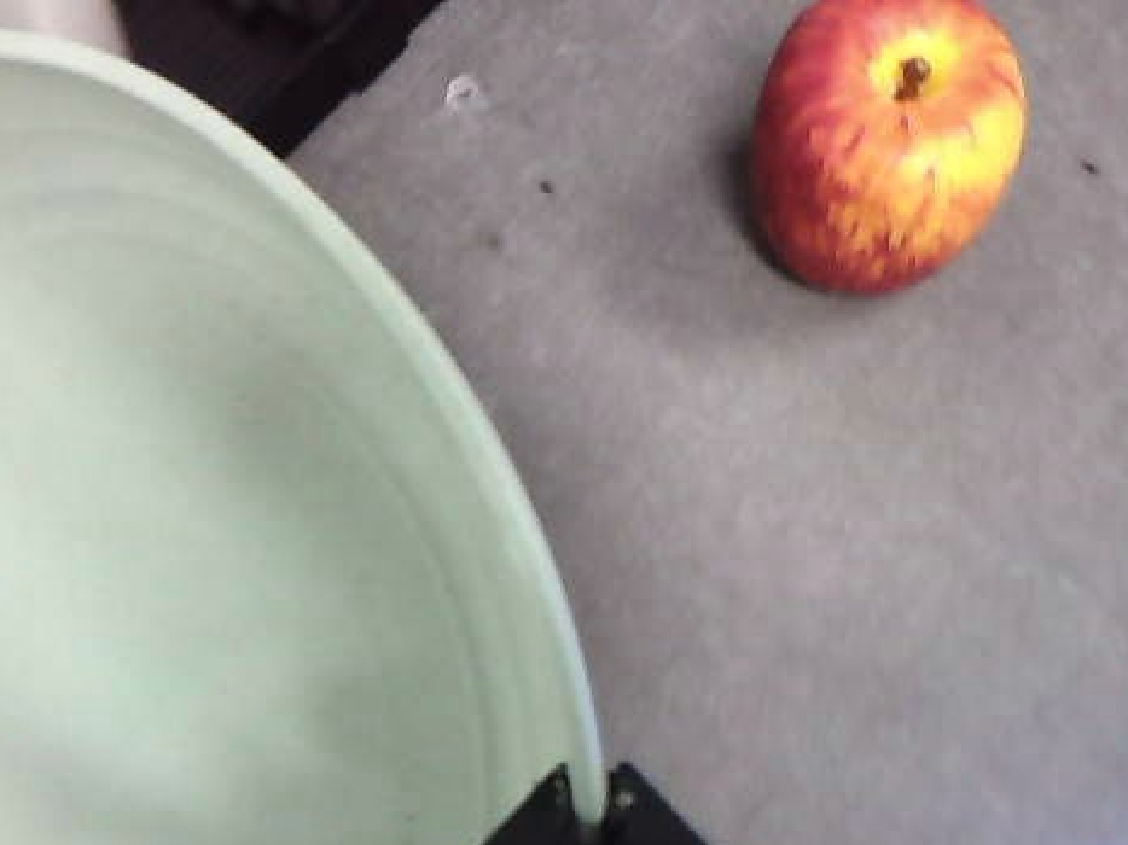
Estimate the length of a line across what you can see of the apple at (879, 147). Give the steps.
Real span ≈ 7.2 cm
Endpoints: (749, 147), (1022, 147)
Span in pixels = 1022 - 749 = 273 px
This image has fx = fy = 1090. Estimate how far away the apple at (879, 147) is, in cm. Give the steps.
Distance = focal length * real span / span in pixels = 1090 * 7.2 / 273 = 28.7 cm
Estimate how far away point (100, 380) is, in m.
0.17
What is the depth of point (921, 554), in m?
0.31
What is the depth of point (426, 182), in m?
0.36
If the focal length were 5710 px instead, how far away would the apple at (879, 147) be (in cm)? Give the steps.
Distance = focal length * real span / span in pixels = 5710 * 7.2 / 273 = 150.6 cm
